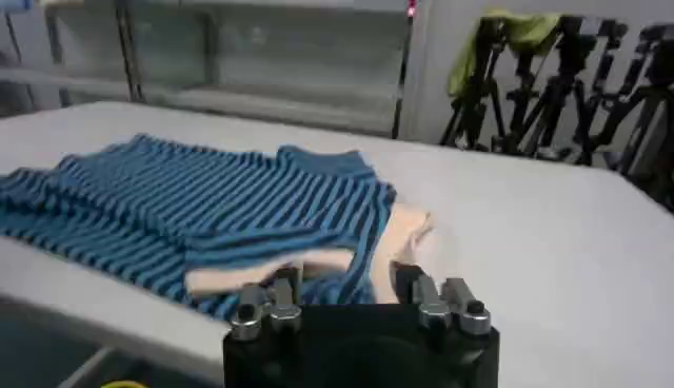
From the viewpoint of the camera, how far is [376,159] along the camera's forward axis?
24.95 inches

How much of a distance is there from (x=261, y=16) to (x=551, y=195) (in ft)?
4.613

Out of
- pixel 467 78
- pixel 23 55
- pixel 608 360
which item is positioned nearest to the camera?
pixel 608 360

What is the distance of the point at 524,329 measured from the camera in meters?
0.280

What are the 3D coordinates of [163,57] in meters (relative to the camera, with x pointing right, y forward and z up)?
(-0.686, 1.339, 0.553)

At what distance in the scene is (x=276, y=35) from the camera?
4.947 feet

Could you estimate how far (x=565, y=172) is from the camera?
2.102 feet

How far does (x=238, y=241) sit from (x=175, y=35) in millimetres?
1366

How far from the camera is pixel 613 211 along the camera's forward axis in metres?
0.500

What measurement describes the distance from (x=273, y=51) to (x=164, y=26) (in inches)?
17.05

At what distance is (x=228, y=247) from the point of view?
33.7 centimetres

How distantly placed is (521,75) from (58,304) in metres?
1.272

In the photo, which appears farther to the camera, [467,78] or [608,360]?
[467,78]

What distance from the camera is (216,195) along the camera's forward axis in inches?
17.45

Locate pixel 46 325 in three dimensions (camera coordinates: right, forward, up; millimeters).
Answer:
(-237, 278, -100)

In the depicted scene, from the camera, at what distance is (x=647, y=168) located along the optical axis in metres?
1.107

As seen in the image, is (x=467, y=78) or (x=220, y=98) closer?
(x=467, y=78)

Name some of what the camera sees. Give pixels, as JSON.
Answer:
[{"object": "cuff", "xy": [263, 276]}]
